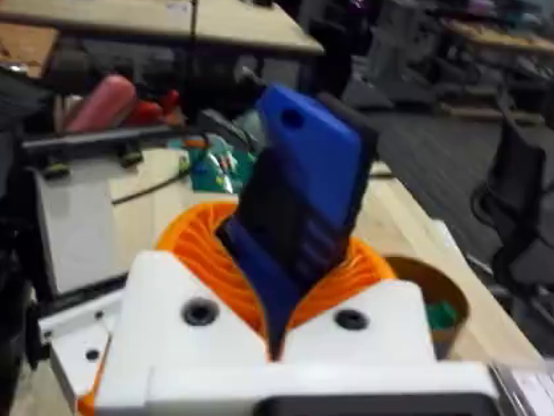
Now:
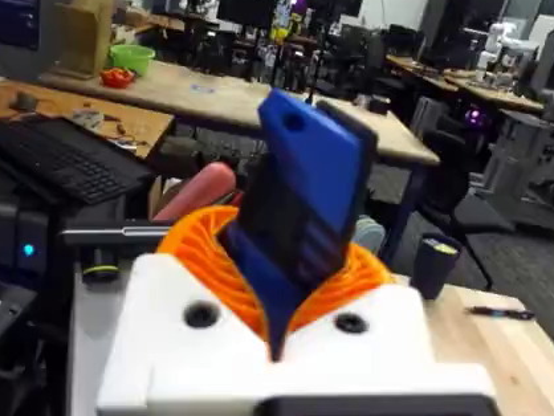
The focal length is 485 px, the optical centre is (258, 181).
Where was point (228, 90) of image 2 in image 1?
out of view
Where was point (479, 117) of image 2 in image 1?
[361, 1]
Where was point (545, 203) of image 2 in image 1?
[421, 78]
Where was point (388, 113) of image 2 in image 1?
[275, 5]
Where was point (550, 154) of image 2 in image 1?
[426, 31]
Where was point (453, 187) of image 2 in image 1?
[340, 73]
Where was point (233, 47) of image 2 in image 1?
out of view
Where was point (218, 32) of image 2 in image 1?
out of view
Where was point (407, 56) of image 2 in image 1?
out of view
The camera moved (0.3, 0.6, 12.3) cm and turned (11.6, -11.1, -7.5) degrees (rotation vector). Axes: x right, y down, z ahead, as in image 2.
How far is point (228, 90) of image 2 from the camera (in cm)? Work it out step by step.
Match in image 1: out of view, so can't triangulate
Depth ≈ 270.8 cm
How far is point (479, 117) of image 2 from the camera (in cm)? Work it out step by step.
Match in image 1: (361, 1)
Lens distortion: small
Without the rotation = (361, 1) rotated by (-11.6, 11.1, 7.5) degrees = (474, 119)
Shift in x = 474 − 479 = -5 px, too small to triangulate
Depth ≈ 423.1 cm
